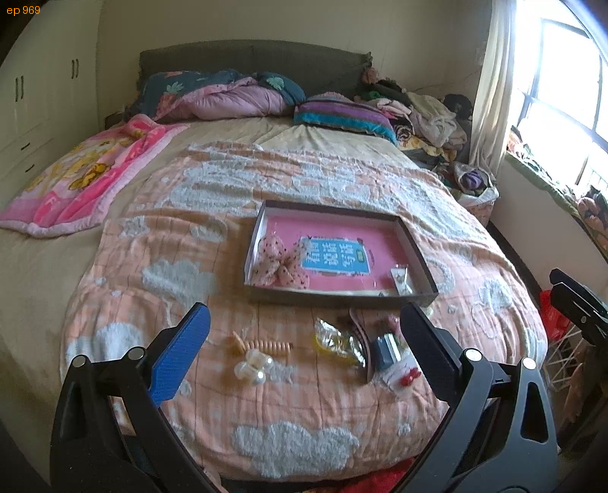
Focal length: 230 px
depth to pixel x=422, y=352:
8.4 cm
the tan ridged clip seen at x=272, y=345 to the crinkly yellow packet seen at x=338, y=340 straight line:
8.6 cm
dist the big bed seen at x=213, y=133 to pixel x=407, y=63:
205.1 cm
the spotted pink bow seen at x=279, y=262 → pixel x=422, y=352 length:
29.5 cm
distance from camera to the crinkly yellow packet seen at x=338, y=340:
28.5 cm
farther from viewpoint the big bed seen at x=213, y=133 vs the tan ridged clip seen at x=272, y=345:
the big bed
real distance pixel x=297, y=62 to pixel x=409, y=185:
164.6 cm
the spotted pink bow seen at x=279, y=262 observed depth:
36.4 cm
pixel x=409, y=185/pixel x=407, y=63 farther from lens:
pixel x=407, y=63
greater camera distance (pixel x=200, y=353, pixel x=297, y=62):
pixel x=297, y=62
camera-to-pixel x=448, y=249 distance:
48.2 cm
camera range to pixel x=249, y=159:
68.7 cm
